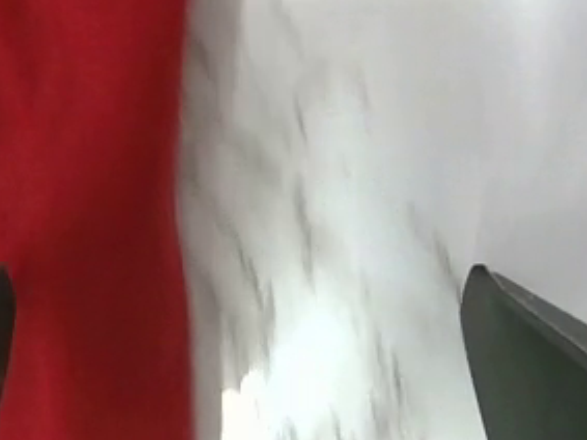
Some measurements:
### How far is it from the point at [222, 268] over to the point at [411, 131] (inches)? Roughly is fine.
2 inches

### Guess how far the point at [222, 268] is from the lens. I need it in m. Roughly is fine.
0.17 metres

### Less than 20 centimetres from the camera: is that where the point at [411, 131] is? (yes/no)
yes

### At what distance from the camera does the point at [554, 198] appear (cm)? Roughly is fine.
15 centimetres

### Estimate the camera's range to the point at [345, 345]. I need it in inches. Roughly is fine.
7 inches

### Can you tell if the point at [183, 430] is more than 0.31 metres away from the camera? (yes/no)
no

